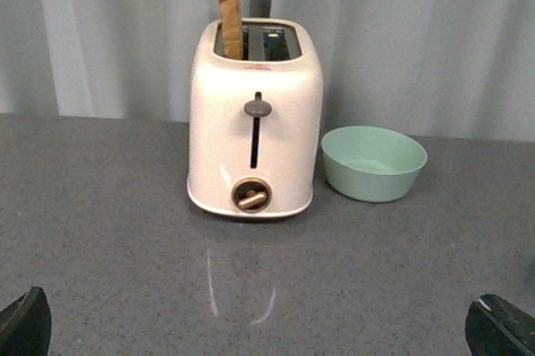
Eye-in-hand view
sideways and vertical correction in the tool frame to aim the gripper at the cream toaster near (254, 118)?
1.3 inches to the right; 4.1 inches down
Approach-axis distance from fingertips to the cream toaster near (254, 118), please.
14.5 inches
